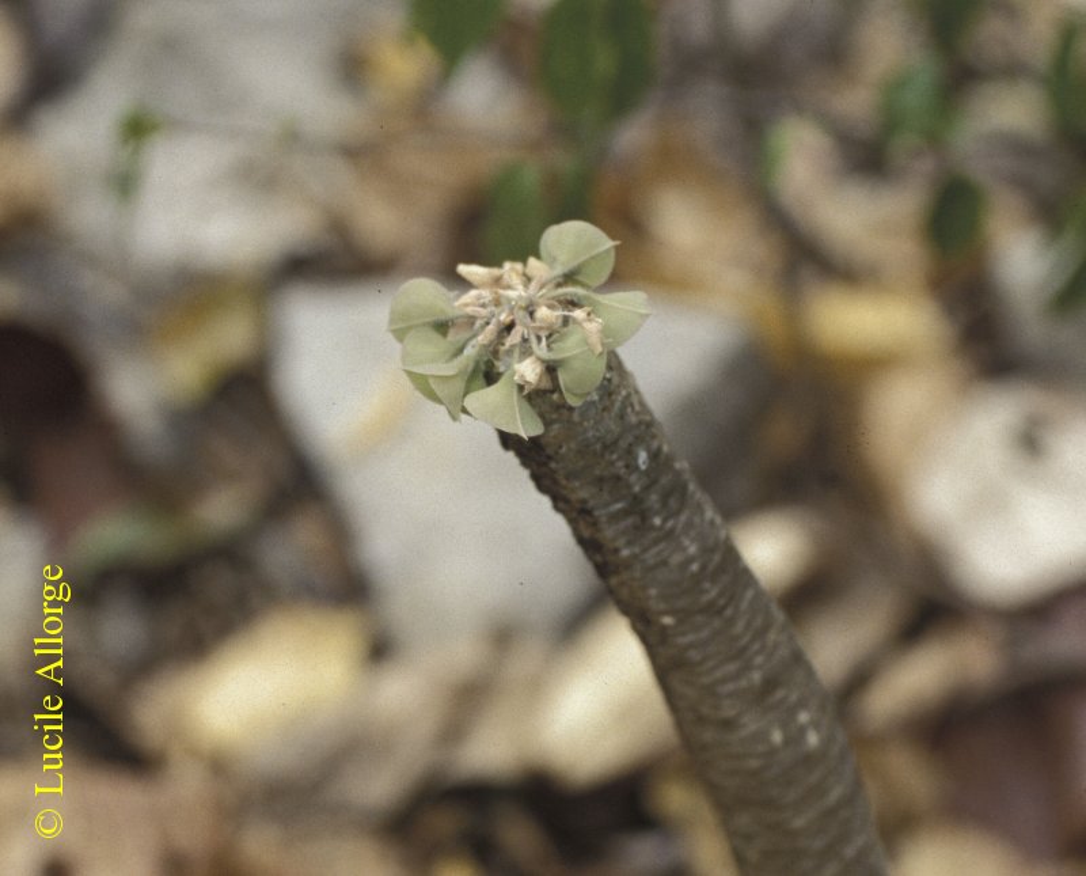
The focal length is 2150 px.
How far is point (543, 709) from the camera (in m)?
0.478
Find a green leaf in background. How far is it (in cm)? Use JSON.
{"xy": [515, 212], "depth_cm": 47.8}
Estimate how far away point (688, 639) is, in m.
0.327
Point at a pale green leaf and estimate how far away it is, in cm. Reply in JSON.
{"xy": [505, 408], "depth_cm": 28.8}
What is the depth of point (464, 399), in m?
0.290
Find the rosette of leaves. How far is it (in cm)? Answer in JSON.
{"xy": [516, 329], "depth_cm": 29.3}
